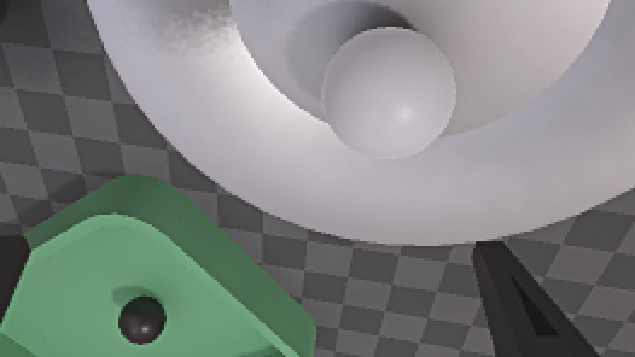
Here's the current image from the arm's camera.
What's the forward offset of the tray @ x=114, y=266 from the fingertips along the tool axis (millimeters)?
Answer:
120 millimeters
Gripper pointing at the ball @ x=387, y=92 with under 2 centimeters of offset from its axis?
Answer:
no
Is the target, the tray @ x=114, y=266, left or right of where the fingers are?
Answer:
left
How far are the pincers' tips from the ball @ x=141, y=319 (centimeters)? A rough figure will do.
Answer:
21 centimeters
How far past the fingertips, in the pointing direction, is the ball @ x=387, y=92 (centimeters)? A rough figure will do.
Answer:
6 centimeters
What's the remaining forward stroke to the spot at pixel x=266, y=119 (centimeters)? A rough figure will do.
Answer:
11 centimeters
